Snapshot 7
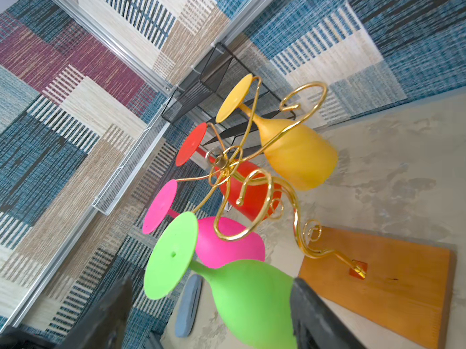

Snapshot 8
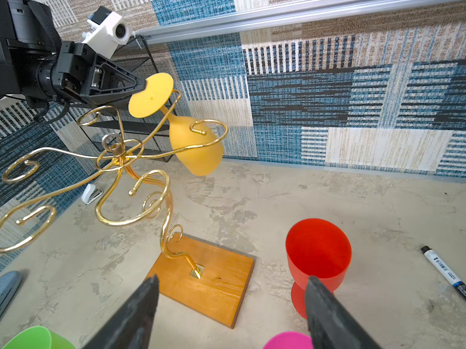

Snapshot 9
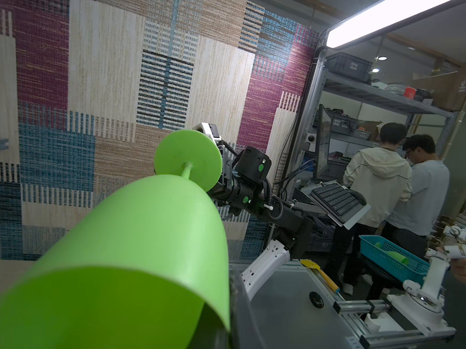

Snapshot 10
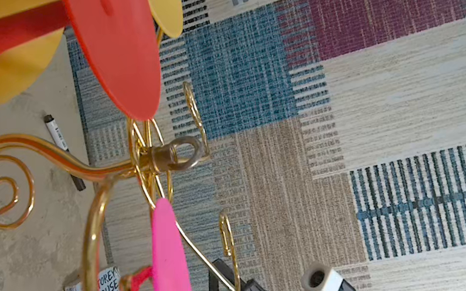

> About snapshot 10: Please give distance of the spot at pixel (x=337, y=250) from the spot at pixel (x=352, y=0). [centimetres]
I get 43.9 cm.
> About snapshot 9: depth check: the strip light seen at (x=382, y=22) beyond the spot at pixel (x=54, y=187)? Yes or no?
No
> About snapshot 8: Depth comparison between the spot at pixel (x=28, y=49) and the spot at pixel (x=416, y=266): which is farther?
The spot at pixel (x=416, y=266) is further.
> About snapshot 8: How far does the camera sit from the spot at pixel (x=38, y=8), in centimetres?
Approximately 29.4 cm.
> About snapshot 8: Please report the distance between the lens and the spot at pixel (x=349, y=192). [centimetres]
About 54.6 cm from the camera.
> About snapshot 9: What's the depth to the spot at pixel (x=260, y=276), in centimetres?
Looks like 55.8 cm.
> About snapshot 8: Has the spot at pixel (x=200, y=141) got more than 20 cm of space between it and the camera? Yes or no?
Yes
